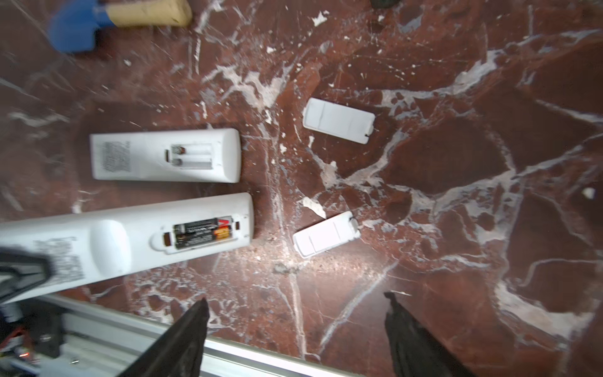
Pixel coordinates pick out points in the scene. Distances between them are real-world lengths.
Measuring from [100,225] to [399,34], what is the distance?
267mm

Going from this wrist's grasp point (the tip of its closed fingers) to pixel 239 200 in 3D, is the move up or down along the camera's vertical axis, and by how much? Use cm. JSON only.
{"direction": "up", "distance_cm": 4.1}

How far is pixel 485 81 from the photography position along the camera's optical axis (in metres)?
0.165

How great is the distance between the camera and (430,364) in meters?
0.062

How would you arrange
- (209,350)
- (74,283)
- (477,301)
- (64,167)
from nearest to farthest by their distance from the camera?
(74,283)
(477,301)
(209,350)
(64,167)

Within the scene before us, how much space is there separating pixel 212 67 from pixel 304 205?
16.2cm

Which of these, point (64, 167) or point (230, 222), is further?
point (64, 167)

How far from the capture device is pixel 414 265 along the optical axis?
0.188 m

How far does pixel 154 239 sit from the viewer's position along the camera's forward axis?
16.4cm

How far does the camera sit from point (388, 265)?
19.3 cm

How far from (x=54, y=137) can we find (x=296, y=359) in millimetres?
399

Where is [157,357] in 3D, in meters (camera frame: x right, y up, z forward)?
(-0.041, -0.047, 0.064)

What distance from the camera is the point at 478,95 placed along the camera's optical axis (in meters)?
0.166

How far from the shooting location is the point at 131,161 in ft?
0.748

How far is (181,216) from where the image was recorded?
6.75 inches

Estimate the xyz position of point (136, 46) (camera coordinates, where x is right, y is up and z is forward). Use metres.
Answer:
(-0.175, 0.151, 0.237)

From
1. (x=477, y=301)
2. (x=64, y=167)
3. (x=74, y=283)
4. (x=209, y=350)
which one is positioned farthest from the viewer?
(x=64, y=167)

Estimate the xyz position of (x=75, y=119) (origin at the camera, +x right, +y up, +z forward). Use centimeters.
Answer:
(-27.6, 8.4, 26.9)

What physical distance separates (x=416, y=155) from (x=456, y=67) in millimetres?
70

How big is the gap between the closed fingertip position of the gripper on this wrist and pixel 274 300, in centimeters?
14.2

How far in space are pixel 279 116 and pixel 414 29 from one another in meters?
0.130

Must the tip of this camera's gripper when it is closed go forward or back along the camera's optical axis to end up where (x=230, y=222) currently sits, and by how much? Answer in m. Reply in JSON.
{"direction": "forward", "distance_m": 0.098}

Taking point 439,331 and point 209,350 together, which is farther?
point 209,350

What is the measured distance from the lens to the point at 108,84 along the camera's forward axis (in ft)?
0.825

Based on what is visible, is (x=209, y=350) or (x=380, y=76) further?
(x=209, y=350)

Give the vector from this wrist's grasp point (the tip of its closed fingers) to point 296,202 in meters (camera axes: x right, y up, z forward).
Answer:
(0.004, 0.039, 0.114)

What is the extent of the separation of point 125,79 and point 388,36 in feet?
0.923
